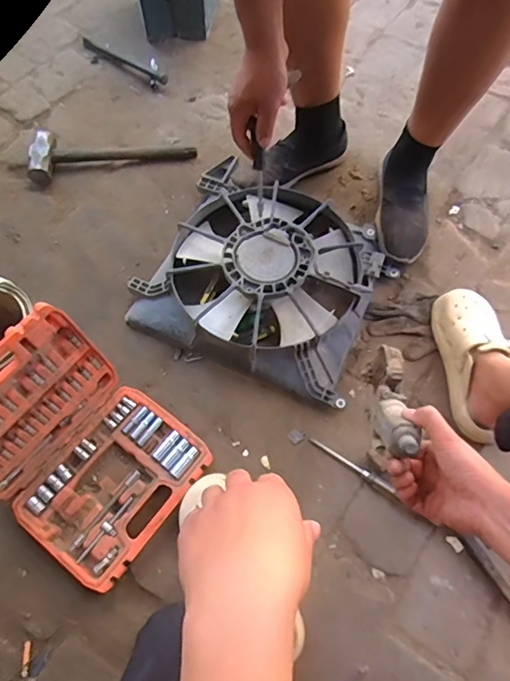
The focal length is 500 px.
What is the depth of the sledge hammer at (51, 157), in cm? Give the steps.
Opposite edges: (32, 139), (194, 158)
Real span parallel to the image plane ~ 33.7 cm
Span in the image = sqrt((194 - 32)**2 + (158 - 139)**2) = 163 px
Depth = focal length * real span / span in the image = 500 * 33.7 / 163 = 103.4 cm
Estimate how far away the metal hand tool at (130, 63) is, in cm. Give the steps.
Opposite edges: (82, 37), (167, 82)
Real span parallel to the image plane ~ 22.7 cm
Span in the image = sqrt((167 - 82)**2 + (82 - 37)**2) = 96 px
Depth = focal length * real span / span in the image = 500 * 22.7 / 96 = 118.2 cm
